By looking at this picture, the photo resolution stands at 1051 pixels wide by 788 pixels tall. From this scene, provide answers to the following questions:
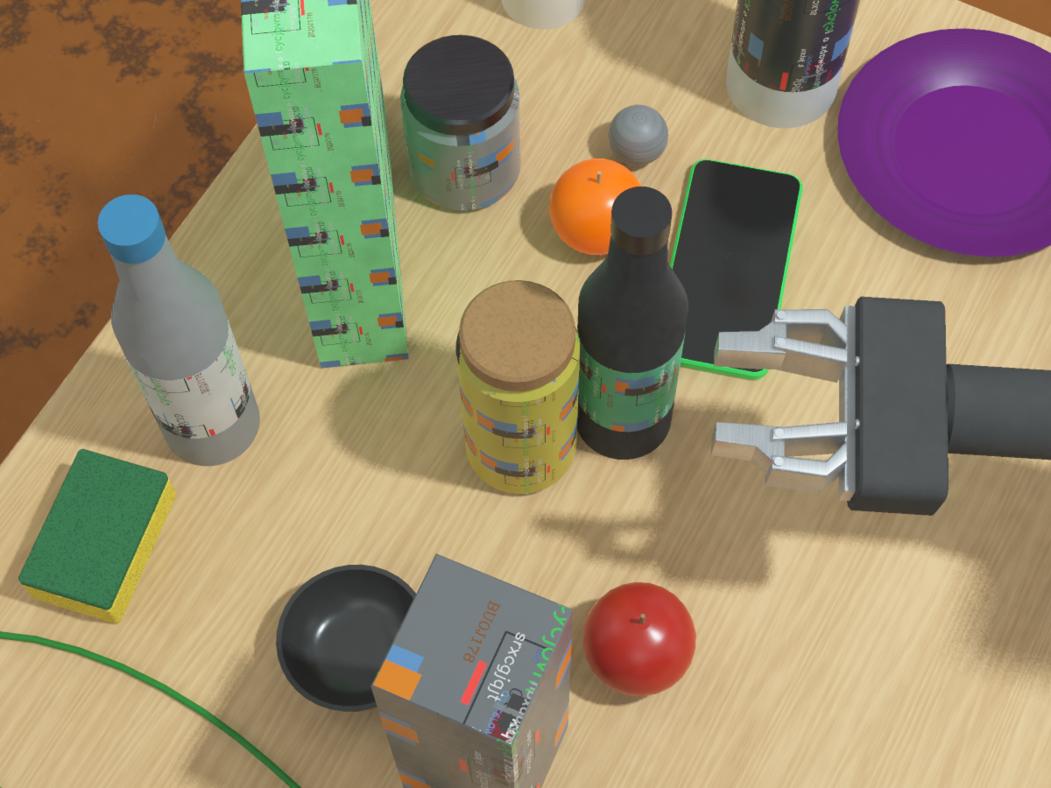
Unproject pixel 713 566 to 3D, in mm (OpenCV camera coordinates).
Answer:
(111, 102, 992)

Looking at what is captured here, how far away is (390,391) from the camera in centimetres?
104.6

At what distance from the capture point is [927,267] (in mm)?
1082

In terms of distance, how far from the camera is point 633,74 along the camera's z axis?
115.3 cm

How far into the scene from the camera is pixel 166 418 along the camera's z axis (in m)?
0.97

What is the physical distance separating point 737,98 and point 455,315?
247mm

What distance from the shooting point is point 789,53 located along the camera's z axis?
1061mm

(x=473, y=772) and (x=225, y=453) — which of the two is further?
(x=225, y=453)

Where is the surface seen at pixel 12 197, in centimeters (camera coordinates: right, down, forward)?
(-60.4, -23.2, 197.7)

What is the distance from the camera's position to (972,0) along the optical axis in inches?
82.37

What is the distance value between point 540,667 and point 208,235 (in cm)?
46.2

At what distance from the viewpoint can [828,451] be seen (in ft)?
2.82

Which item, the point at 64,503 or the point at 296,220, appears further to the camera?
the point at 64,503

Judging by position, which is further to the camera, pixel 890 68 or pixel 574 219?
pixel 890 68

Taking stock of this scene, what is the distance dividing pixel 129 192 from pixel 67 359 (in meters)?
0.23

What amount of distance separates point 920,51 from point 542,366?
428 mm

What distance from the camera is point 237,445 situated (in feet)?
3.33
